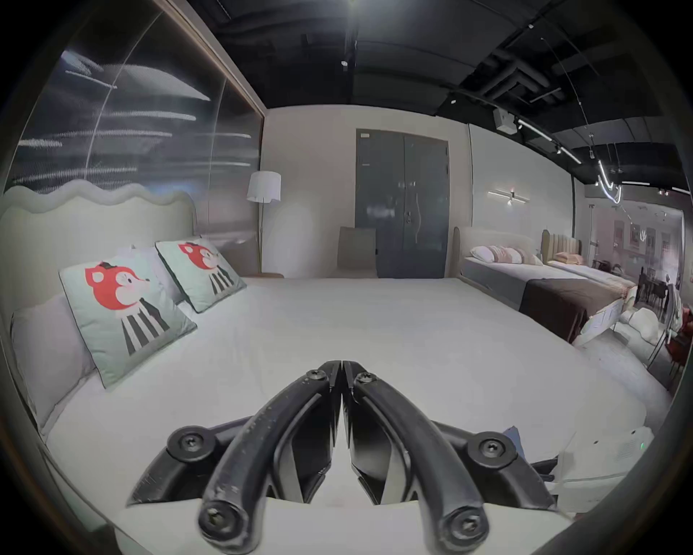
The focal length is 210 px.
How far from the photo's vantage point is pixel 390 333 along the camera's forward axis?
650 mm

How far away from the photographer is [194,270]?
77.9 cm

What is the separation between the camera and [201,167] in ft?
4.25

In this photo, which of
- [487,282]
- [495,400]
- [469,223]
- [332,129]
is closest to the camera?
[495,400]

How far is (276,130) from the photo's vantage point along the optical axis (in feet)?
7.85

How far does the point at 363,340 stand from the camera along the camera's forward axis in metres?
0.61

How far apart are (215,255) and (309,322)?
2.287 feet

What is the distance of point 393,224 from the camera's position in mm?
2815

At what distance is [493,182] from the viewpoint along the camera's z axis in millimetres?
2654

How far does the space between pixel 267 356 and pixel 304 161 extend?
2752 millimetres

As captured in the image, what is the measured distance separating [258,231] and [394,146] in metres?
2.29

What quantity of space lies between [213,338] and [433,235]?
9.886 feet

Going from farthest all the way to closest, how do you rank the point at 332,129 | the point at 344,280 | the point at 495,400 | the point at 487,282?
the point at 332,129
the point at 487,282
the point at 344,280
the point at 495,400

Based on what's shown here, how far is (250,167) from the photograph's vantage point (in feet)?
7.37

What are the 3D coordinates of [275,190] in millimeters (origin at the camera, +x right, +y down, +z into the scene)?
(-770, -928, 1994)

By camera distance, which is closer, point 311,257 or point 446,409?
point 446,409

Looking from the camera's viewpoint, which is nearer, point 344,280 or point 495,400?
point 495,400

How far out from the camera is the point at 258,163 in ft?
8.05

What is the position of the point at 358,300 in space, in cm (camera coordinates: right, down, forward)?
(5.3, 11.1, 95.1)

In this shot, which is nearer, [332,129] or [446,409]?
[446,409]

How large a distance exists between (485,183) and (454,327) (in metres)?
3.24

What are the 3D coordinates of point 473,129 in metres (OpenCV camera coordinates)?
(2.136, -2.486, 2.434)

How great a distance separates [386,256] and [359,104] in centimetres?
236.5
